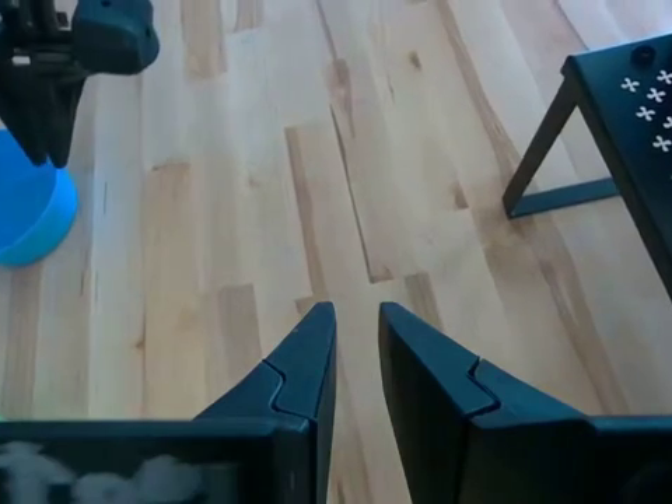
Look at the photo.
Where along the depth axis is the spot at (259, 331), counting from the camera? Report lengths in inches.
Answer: Roughly 13.2 in
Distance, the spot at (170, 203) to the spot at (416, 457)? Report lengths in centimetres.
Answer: Roughly 34.8 cm
